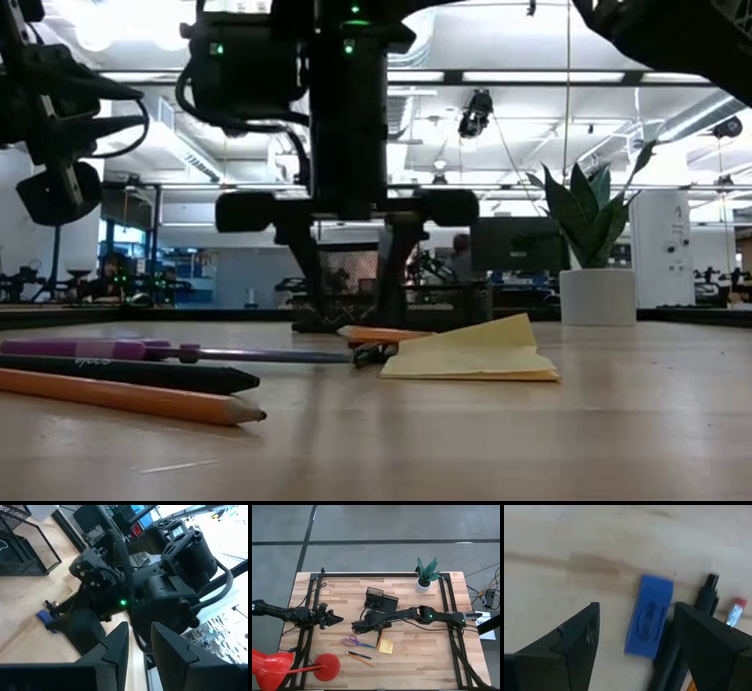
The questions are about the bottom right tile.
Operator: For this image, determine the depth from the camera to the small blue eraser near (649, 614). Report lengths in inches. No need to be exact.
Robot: Roughly 5 inches.
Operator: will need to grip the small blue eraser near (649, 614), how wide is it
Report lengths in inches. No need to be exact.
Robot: That'd be about 1 inch.
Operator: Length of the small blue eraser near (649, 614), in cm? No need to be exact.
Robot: around 5 centimetres
